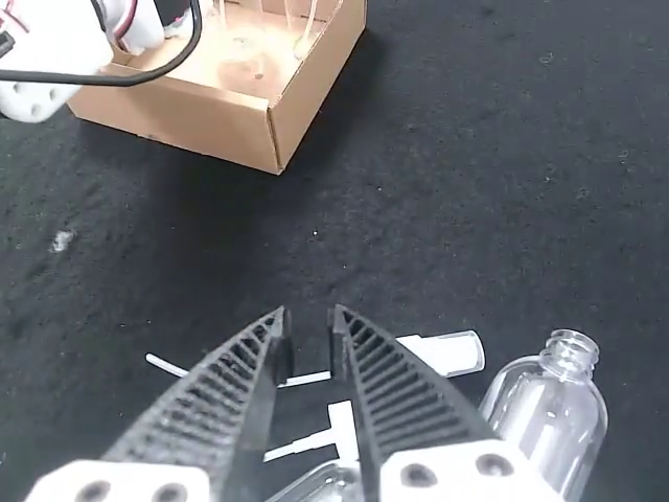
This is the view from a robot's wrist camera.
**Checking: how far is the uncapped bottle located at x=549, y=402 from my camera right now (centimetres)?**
The uncapped bottle located at x=549, y=402 sits about 17.3 centimetres away.

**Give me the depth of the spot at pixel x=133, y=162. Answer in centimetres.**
Maybe 28.6 centimetres.

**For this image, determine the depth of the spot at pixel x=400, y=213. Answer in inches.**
Approximately 10.2 inches.

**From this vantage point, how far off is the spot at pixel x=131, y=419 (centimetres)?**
I'd say 21.5 centimetres.

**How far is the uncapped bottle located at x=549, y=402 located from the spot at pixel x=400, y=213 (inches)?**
Roughly 4.7 inches in a straight line.

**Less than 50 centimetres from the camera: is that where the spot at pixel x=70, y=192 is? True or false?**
true

